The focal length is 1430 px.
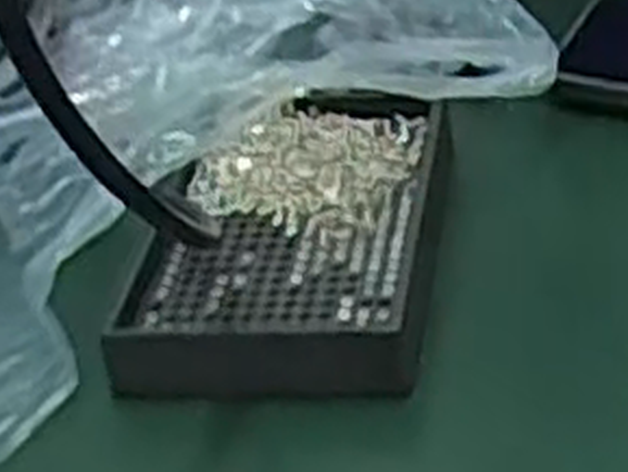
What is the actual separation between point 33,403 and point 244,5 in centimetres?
20.7

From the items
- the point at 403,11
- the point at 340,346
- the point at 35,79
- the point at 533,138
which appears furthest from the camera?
the point at 403,11

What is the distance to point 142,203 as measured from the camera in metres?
0.353

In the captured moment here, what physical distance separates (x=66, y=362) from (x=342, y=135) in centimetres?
13.6

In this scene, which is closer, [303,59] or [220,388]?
[220,388]

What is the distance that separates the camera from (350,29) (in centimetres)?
57.5

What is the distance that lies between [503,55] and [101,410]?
20.8 centimetres

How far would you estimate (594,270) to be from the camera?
44.9cm

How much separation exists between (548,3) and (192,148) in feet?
0.873

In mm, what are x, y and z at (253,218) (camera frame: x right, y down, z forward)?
(-20, -6, 484)

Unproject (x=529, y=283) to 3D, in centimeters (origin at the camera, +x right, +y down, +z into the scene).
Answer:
(6.8, 1.5, 45.2)

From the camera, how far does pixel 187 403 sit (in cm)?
43.5

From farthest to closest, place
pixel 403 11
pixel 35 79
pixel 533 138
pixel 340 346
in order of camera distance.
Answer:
pixel 403 11 > pixel 533 138 > pixel 340 346 > pixel 35 79

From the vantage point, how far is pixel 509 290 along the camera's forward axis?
1.479ft

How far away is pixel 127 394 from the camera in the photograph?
441 mm

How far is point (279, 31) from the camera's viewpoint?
1.848 ft

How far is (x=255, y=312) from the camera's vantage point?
44.0 centimetres

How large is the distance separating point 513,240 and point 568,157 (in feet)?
0.178

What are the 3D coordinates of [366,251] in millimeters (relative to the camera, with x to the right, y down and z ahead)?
(17, 5, 461)

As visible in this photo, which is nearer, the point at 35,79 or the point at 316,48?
the point at 35,79

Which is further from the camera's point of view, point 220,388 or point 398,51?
point 398,51

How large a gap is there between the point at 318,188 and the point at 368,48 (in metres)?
0.104

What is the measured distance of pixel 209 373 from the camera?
16.83 inches
